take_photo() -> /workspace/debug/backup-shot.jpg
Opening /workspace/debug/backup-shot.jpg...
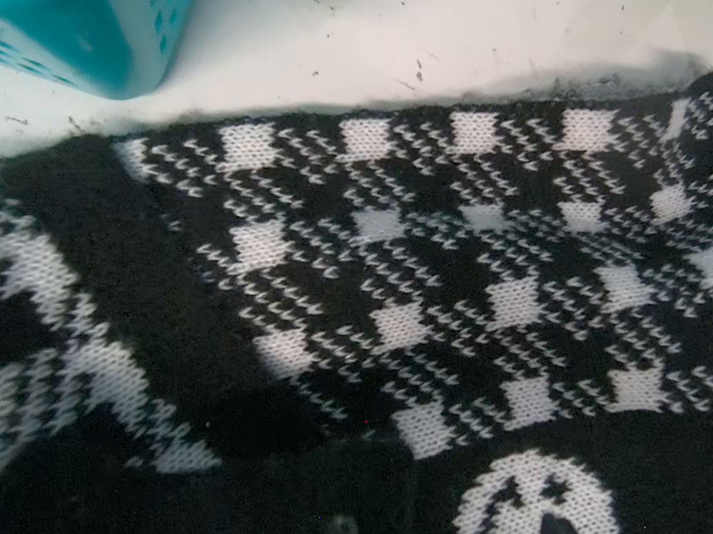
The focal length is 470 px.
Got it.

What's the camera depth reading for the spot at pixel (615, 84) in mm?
214 millimeters
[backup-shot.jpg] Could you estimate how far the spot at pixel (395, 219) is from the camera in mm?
182 millimeters
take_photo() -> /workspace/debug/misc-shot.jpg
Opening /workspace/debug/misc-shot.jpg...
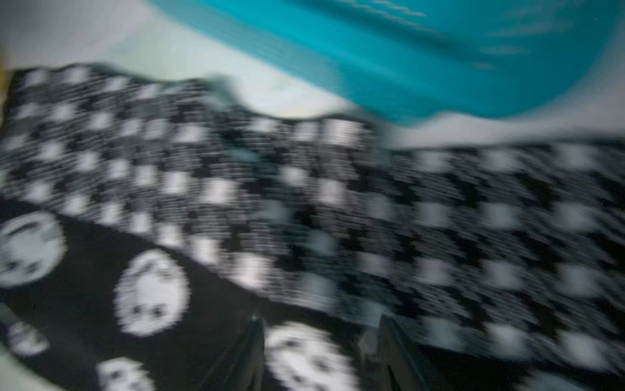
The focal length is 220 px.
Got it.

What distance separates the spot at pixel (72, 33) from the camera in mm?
253 millimeters
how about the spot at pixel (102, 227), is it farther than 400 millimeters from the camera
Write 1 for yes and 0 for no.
0
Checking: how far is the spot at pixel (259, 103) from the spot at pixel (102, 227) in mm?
170 millimeters
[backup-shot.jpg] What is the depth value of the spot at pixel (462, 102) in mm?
207 millimeters
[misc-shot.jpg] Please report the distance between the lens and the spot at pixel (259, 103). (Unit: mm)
183 millimeters
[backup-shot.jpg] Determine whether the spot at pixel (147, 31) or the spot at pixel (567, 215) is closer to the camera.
The spot at pixel (147, 31)
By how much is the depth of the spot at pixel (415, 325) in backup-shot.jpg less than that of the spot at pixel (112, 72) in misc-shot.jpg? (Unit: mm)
58 millimeters
